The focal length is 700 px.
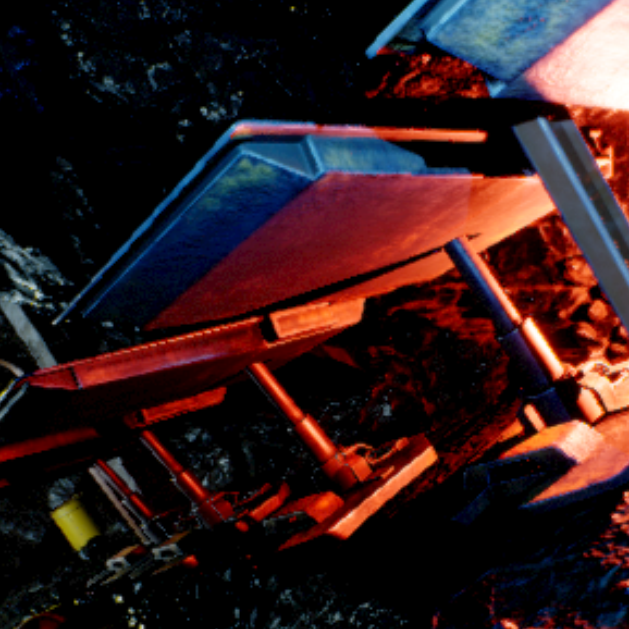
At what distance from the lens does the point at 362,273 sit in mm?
4403

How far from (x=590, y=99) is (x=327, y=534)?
13.4 feet

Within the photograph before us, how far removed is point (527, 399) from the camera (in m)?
4.61

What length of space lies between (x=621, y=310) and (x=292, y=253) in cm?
164

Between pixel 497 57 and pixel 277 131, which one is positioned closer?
pixel 497 57

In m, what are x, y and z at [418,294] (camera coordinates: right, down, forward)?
(1.20, -0.17, 7.81)

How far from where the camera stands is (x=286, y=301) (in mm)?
4419

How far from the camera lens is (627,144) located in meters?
5.56

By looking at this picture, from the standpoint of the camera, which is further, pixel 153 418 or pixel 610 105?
pixel 153 418

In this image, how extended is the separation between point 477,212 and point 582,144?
1469 mm

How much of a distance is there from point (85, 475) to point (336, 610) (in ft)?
43.6

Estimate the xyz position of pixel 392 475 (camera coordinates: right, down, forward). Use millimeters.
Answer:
(722, 1468, 6074)

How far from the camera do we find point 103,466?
1020 cm

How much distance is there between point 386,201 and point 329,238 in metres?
0.37

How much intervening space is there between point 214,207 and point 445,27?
1329 millimetres

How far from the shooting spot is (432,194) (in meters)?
3.41

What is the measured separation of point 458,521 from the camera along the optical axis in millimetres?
4088

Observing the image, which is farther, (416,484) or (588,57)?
(416,484)

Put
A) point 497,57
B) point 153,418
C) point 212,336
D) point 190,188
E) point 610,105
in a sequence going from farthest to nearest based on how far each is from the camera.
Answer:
point 153,418, point 212,336, point 190,188, point 610,105, point 497,57

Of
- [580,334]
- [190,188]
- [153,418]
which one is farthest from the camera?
[153,418]

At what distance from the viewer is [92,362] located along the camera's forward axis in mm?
4967

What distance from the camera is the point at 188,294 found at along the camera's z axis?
3.59 metres

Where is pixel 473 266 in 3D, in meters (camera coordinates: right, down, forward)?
(1.04, -0.28, 4.50)
